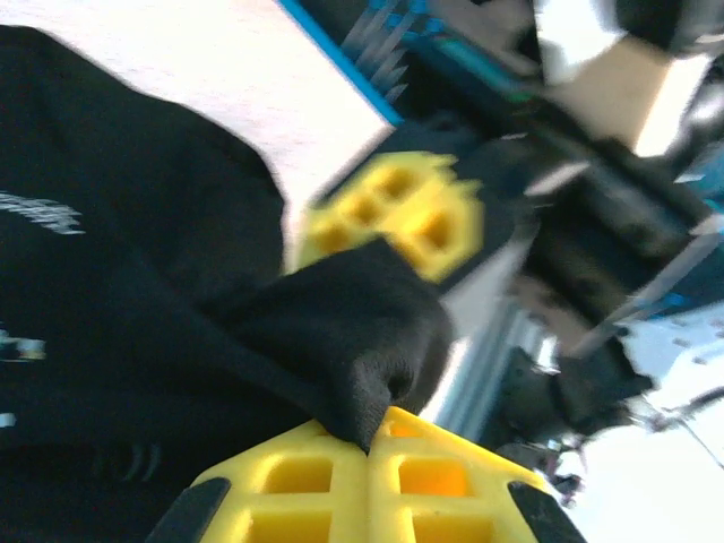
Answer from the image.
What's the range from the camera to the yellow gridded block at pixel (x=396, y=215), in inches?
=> approximately 4.6 inches
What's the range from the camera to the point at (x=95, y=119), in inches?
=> approximately 13.5 inches
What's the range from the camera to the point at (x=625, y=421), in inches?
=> approximately 14.7 inches
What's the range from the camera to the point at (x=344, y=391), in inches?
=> approximately 3.1 inches
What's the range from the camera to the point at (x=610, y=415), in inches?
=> approximately 14.7 inches
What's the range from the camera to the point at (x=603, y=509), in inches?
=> approximately 19.3 inches
